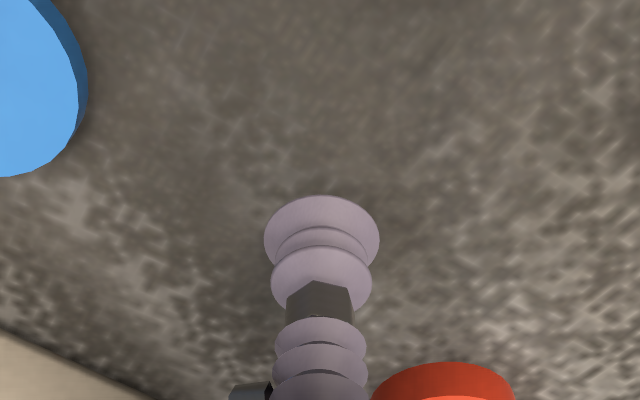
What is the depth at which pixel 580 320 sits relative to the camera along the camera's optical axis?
0.136 metres

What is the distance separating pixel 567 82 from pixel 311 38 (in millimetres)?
46

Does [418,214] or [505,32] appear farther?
[418,214]

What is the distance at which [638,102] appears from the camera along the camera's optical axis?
10.2cm

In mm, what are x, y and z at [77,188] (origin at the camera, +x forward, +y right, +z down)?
(116, -49, -2)

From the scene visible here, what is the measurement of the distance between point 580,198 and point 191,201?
7.9cm

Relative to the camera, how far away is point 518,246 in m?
0.123

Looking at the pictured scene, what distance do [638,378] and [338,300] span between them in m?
0.097

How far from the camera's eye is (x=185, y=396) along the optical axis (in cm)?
15.8

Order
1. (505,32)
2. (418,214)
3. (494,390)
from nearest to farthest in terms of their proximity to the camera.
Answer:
(505,32) → (418,214) → (494,390)

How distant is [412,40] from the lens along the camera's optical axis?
0.096m

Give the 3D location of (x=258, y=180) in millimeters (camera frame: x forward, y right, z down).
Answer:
(114, -12, -4)

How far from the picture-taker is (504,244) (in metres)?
0.123

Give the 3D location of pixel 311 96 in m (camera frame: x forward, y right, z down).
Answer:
(0.103, -0.002, -0.019)

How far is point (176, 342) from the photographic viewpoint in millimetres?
144

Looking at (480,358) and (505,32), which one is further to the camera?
(480,358)

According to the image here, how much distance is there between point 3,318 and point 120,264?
38 mm

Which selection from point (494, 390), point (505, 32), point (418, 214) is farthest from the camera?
point (494, 390)

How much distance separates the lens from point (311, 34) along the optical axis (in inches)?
3.78

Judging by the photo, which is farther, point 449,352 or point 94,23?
point 449,352

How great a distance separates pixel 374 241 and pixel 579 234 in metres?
0.043

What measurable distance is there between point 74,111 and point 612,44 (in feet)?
0.305

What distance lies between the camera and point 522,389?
0.502 feet
